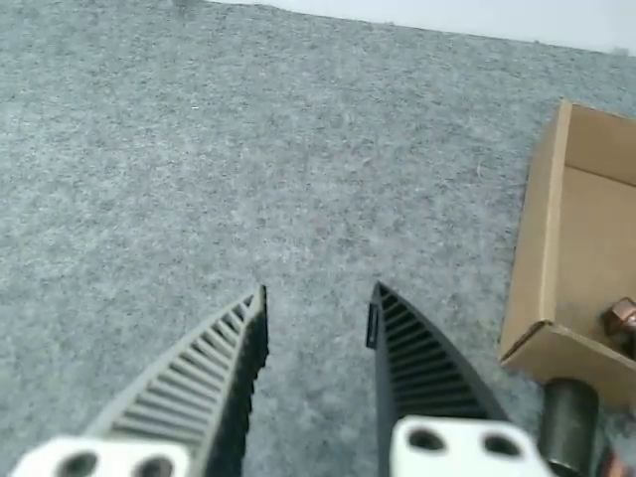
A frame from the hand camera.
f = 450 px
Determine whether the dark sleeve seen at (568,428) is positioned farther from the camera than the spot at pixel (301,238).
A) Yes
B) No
B) No
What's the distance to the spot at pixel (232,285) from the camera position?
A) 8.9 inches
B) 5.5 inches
A) 8.9 inches
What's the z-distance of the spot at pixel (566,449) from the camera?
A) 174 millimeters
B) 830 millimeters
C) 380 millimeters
A) 174 millimeters
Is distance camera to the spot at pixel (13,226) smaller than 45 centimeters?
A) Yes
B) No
A) Yes
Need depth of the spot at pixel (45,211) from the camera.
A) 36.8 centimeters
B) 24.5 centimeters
B) 24.5 centimeters
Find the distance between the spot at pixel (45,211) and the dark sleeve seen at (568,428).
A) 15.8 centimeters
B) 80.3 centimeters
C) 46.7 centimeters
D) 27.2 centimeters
D) 27.2 centimeters
